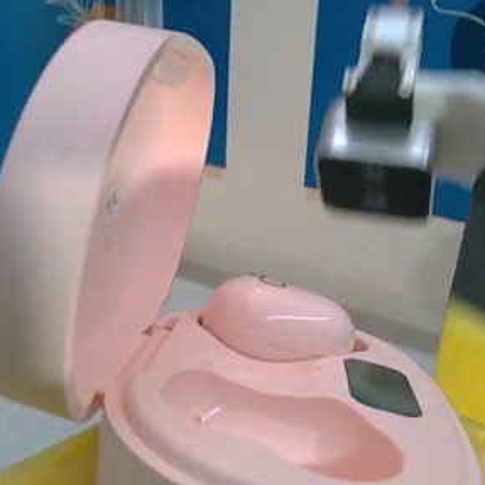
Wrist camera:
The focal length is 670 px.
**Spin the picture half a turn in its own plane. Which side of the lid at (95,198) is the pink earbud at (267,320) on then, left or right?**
left

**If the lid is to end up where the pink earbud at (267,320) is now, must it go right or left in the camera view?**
right

